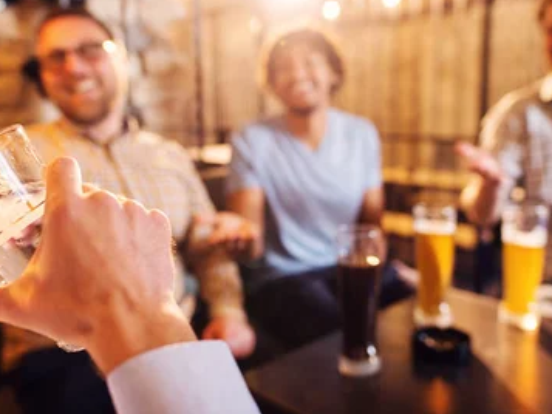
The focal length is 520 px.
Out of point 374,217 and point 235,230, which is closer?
point 235,230

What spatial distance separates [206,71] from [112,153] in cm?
670

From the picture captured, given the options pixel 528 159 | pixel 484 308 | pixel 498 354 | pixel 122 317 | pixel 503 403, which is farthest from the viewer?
pixel 528 159

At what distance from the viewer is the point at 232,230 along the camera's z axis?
4.80 ft

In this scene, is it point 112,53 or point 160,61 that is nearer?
point 112,53

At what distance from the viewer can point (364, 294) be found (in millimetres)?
1200

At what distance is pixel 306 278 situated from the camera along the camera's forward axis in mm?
2078

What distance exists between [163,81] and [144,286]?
85.6 inches

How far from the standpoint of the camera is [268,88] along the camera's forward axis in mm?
2500

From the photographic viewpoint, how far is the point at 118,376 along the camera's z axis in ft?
1.79

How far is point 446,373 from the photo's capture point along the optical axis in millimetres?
1196

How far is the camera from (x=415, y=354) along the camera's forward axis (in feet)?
4.16

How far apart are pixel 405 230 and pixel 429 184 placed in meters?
0.60

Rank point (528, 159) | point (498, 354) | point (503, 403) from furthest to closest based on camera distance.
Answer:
1. point (528, 159)
2. point (498, 354)
3. point (503, 403)

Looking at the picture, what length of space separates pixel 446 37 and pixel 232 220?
5.09 m

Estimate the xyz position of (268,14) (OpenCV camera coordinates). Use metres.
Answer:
(-0.10, -2.52, 6.69)

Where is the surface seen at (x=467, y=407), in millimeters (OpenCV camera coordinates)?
(374, 390, 1054)

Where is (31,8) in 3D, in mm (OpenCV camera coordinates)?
(-979, -796, 2010)

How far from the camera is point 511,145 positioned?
2301mm

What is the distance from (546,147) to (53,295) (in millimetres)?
2215

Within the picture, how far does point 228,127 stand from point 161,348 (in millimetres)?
7852

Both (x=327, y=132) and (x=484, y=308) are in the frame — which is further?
(x=327, y=132)

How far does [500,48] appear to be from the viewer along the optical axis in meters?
5.37
